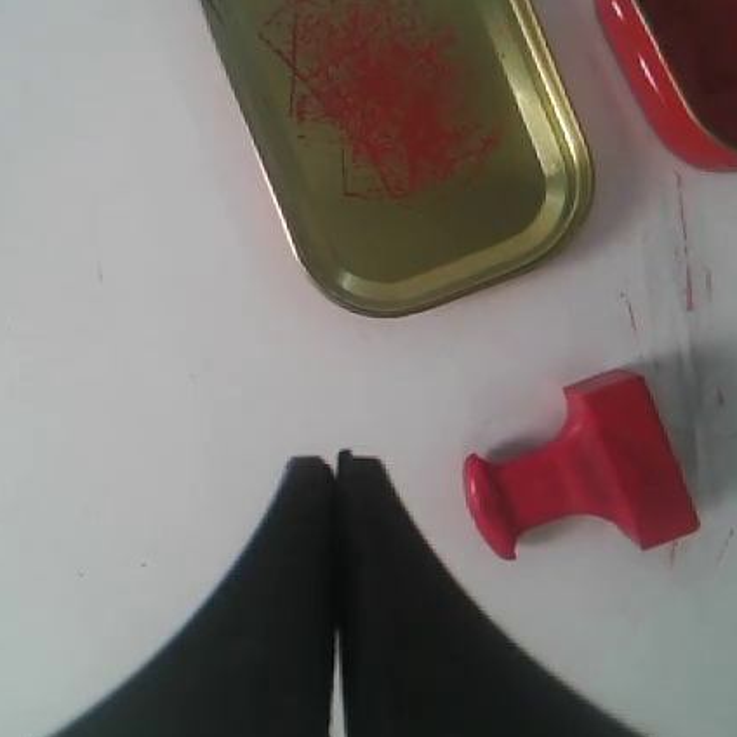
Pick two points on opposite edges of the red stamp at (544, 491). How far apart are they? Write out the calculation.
Actual size: about 5.3 cm
Edges: (473, 518), (670, 445)
Apparent size = sqrt((670 - 473)^2 + (518 - 445)^2) = 210 px
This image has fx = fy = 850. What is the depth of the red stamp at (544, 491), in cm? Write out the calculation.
Depth = focal length * actual size / apparent size = 850 * 5.3 / 210 = 21.5 cm
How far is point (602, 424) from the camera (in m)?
0.218
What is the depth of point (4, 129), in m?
0.233
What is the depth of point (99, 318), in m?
0.230
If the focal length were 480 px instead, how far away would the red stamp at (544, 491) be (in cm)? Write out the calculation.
Depth = focal length * actual size / apparent size = 480 * 5.3 / 210 = 12.1 cm
